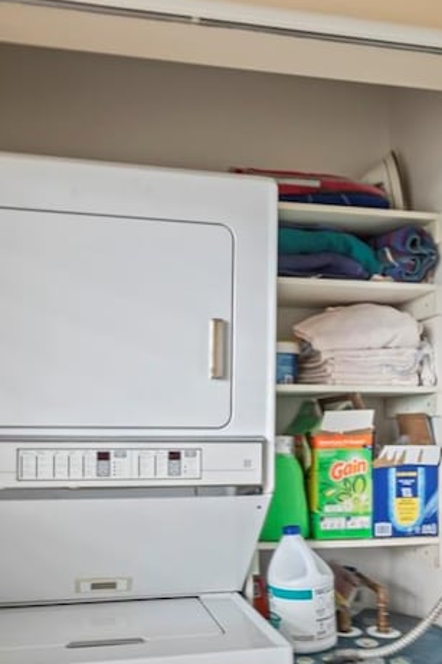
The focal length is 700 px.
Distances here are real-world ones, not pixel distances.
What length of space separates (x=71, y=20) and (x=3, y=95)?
0.96 meters

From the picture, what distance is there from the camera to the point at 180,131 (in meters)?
2.49

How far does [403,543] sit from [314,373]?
0.59m

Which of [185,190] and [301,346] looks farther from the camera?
[301,346]

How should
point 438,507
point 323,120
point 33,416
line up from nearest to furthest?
point 33,416 → point 438,507 → point 323,120

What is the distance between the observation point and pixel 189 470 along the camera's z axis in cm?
170

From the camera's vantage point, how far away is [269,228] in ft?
6.00

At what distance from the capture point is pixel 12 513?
160cm

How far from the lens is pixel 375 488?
83.8 inches

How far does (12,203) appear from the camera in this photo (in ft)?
5.42

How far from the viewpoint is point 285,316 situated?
2444 millimetres

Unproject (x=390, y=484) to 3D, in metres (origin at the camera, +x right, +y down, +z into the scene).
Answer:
(0.52, 0.48, 2.13)

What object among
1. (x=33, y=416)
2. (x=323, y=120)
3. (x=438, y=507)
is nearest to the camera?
(x=33, y=416)

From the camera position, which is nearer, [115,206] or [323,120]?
[115,206]

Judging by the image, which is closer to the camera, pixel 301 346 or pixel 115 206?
pixel 115 206

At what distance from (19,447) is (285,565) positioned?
795mm

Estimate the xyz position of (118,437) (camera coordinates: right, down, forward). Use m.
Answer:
(-0.25, 0.26, 1.67)

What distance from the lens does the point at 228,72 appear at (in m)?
2.59

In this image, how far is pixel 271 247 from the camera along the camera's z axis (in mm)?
1827

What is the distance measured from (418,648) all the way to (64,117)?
200 centimetres

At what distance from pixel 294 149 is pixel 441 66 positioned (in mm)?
892

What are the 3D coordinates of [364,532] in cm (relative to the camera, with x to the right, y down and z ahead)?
(44, 61, 208)

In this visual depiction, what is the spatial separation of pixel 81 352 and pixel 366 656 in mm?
1110
